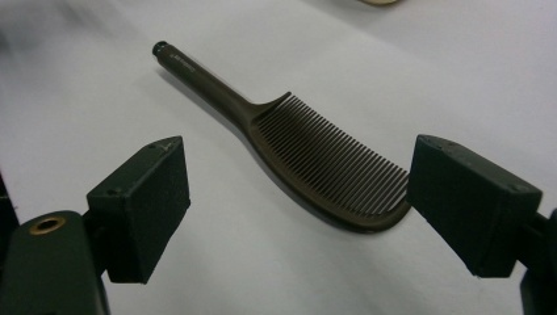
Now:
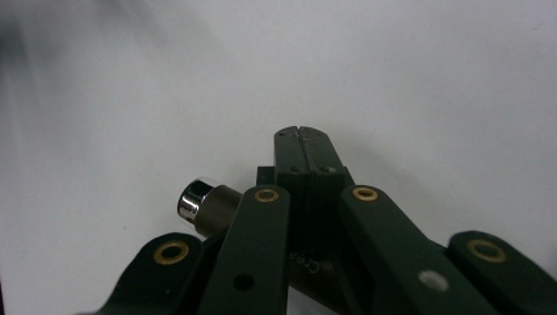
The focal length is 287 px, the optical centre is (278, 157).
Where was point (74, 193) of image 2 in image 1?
[48, 106]
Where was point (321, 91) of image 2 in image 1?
[192, 48]
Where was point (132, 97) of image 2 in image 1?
[89, 60]
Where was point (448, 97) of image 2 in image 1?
[245, 45]
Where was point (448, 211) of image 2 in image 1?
[238, 80]
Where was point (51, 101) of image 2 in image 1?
[31, 68]
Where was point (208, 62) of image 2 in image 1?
[136, 42]
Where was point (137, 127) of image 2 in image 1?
[92, 73]
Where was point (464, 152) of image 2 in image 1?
[247, 61]
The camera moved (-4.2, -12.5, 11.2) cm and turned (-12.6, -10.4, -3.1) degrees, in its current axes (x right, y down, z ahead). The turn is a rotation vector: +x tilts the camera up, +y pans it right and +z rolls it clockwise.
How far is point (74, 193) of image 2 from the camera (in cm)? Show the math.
In image 1: (48, 106)
Lens distortion: small
With the camera's turn undone = (48, 106) rotated by (12.6, 10.4, 3.1) degrees = (116, 37)
Disparity in y = 37 - 193 = -156 px
Pixels from centre = 37 - 157 = -120 px
Depth = (focal length * move down - pixels from centre * move ahead) / disparity = (287 * (-12.5) - (-120) * 11.2) / (-156) = (-3587.5 - (-1344)) / (-156) = -2243.5 / (-156) = 14.4 cm
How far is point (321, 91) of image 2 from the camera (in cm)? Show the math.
In image 1: (192, 48)
Lens distortion: small
With the camera's turn undone = (192, 48) rotated by (12.6, 10.4, 3.1) degrees = (248, -30)
Disparity in y = -30 - 91 = -121 px
Pixels from centre = -30 - 157 = -187 px
Depth = (focal length * move down - pixels from centre * move ahead) / disparity = (287 * (-12.5) - (-187) * 11.2) / (-121) = (-3587.5 - (-2094.4)) / (-121) = -1493.1 / (-121) = 12.3 cm
